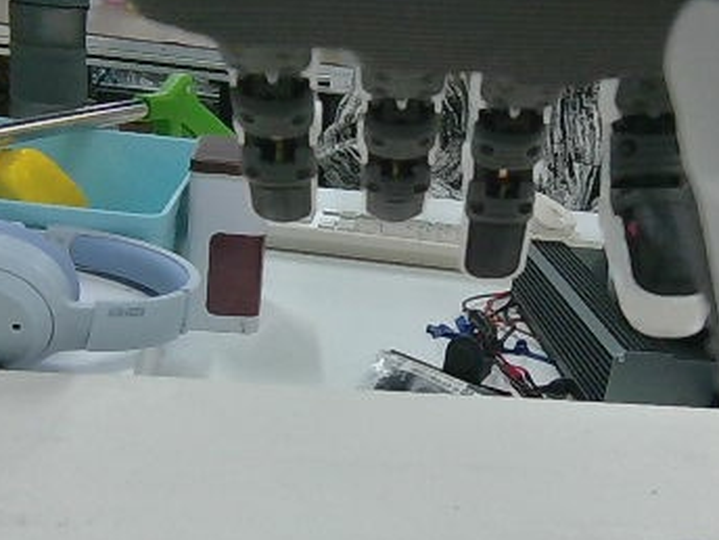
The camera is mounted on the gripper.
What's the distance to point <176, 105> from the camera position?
Point <176, 105> sits about 0.978 meters away.
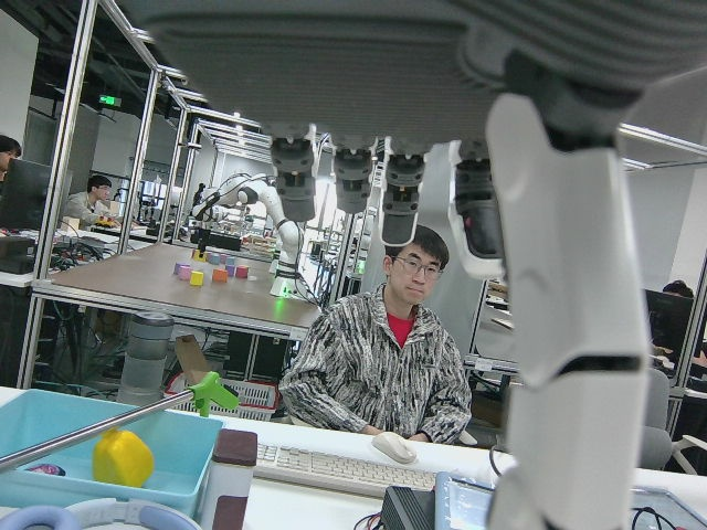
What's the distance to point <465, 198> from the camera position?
Point <465, 198> sits about 0.176 meters away.
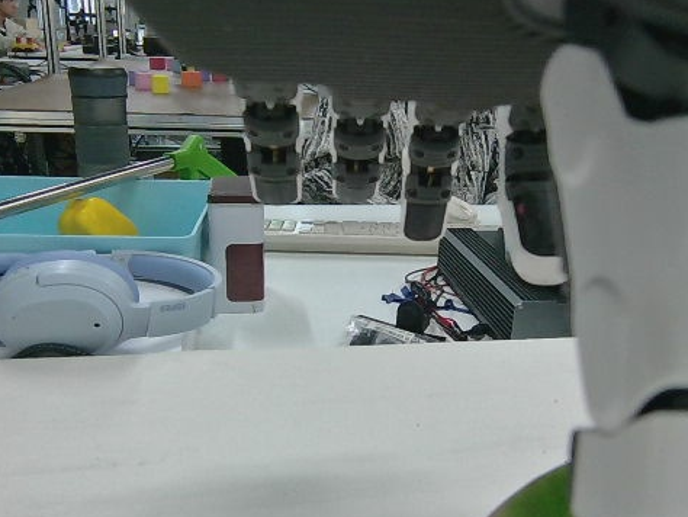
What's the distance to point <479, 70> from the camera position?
Point <479, 70> sits about 0.096 meters away.
